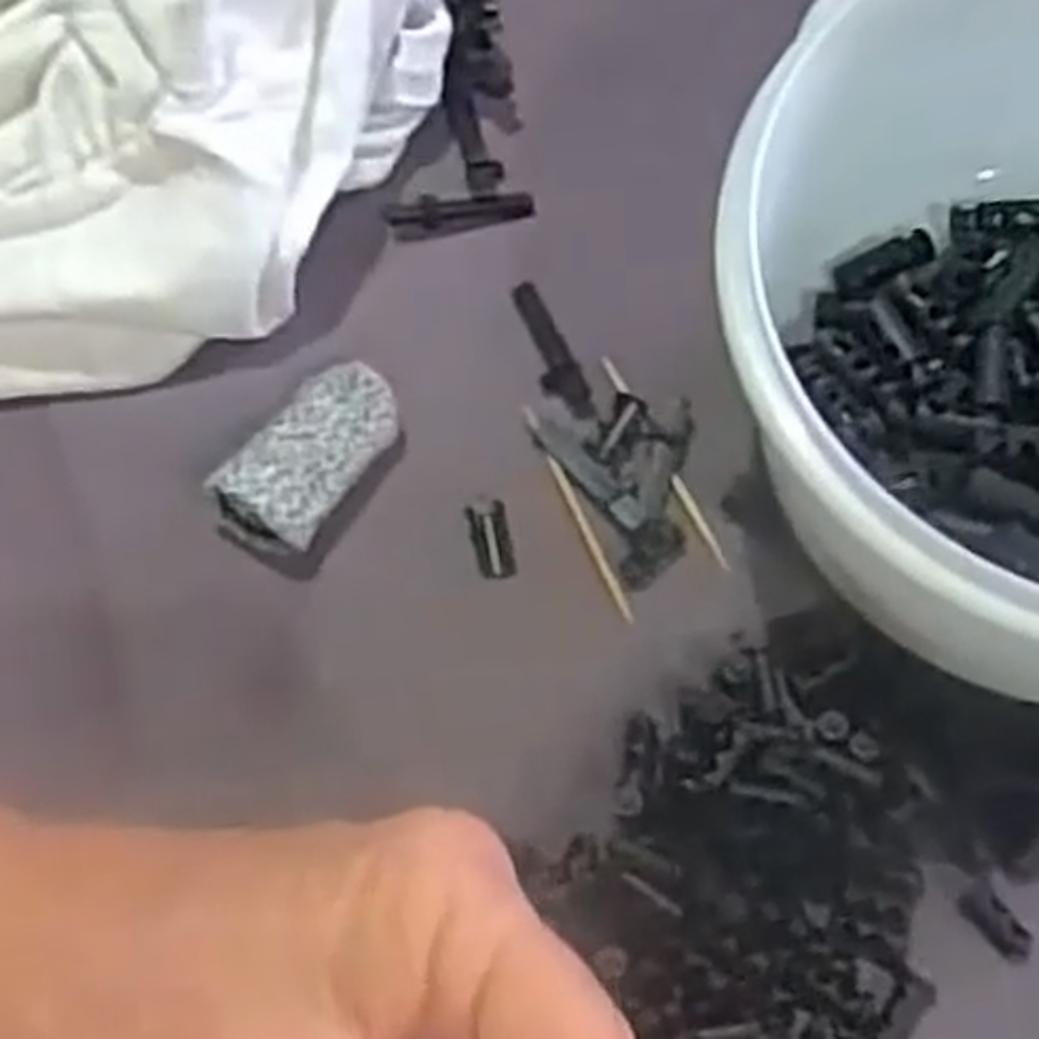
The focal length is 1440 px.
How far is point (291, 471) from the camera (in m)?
0.318
